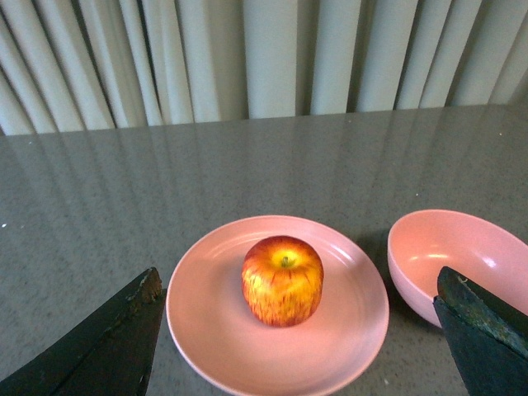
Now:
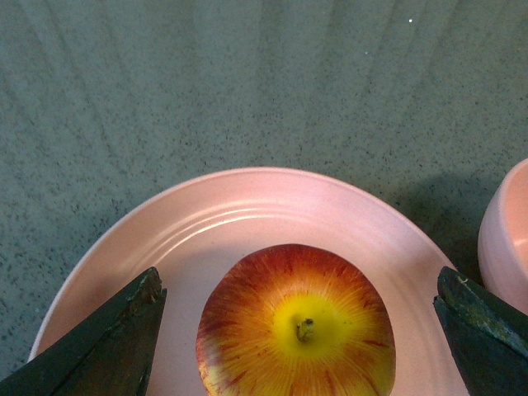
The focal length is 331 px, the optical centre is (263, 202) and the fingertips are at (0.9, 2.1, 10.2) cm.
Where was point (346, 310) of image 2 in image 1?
[301, 255]
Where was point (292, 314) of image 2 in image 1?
[280, 255]
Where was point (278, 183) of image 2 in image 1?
[287, 223]
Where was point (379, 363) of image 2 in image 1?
[311, 271]
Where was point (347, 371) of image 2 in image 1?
[297, 271]
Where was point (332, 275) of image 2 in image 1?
[298, 244]
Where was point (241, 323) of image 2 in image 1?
[259, 255]
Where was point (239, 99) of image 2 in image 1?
[272, 185]
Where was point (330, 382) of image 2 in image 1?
[289, 273]
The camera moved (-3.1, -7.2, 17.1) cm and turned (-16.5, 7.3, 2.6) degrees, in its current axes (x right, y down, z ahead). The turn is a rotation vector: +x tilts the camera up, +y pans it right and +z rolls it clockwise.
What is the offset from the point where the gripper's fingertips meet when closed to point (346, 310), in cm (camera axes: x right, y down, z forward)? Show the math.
Match in image 1: (301, 255)
Lens distortion: small
Corrected for the turn = (301, 255) rotated by (16.5, -7.3, -2.6) degrees = (258, 158)
Disparity in y = 158 − 310 = -152 px
Pixels from centre = 158 − 202 = -44 px
Depth = (focal length × move down − pixels from centre × move ahead) / disparity = (331 × (-7.2) − (-44) × 17.1) / (-152) = (-2383.2 − (-752.4)) / (-152) = -1630.8 / (-152) = 10.7 cm
Right of the camera = (x − centre x) × depth / focal length = (346 − 263) × 10.7 / 331 = 2.7 cm
Down from the camera = (y − centre y) × depth / focal length = (310 − 202) × 10.7 / 331 = 3.5 cm
From the fingertips = (right, down, depth) − fingertips = (2.7, 3.5, 10.7) − (0.9, 2.1, 10.2) = (1.8, 1.4, 0.5) cm
Is that point where the fingertips would close? maybe
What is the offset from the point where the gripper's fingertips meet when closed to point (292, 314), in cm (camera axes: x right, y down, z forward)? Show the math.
Match in image 1: (280, 255)
Lens distortion: small
Corrected for the turn = (280, 255) rotated by (16.5, -7.3, -2.6) degrees = (238, 159)
Disparity in y = 159 − 314 = -155 px
Pixels from centre = 159 − 202 = -43 px
Depth = (focal length × move down − pixels from centre × move ahead) / disparity = (331 × (-7.2) − (-43) × 17.1) / (-155) = (-2383.2 − (-735.3)) / (-155) = -1647.9 / (-155) = 10.6 cm
Right of the camera = (x − centre x) × depth / focal length = (292 − 263) × 10.6 / 331 = 0.9 cm
Down from the camera = (y − centre y) × depth / focal length = (314 − 202) × 10.6 / 331 = 3.6 cm
From the fingertips = (right, down, depth) − fingertips = (0.9, 3.6, 10.6) − (0.9, 2.1, 10.2) = (0.0, 1.5, 0.4) cm
Is that point where the fingertips would close? maybe
